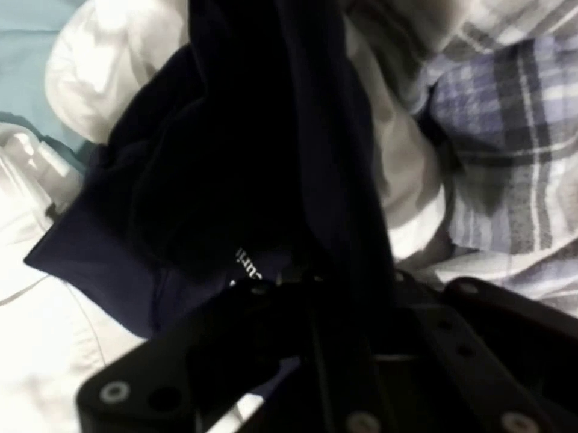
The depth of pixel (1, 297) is 0.279 meters.
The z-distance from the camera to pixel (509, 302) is 0.119 meters.
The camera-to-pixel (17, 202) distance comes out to 0.241 meters.
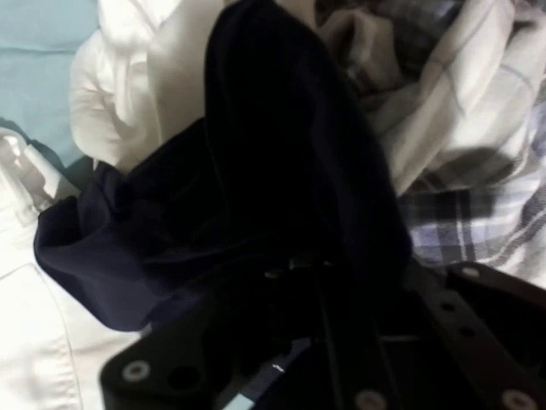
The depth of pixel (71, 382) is 0.353 meters.
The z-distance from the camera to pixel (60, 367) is 0.349 meters.
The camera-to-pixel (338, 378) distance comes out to 0.074 meters.
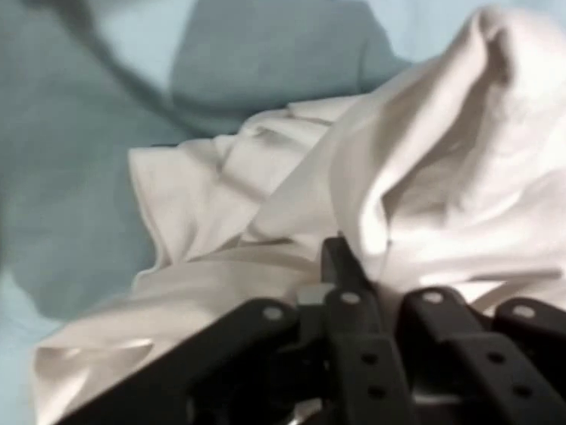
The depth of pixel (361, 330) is 0.114 meters.
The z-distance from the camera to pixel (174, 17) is 0.245 meters.
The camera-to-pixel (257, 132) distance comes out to 0.260 meters.
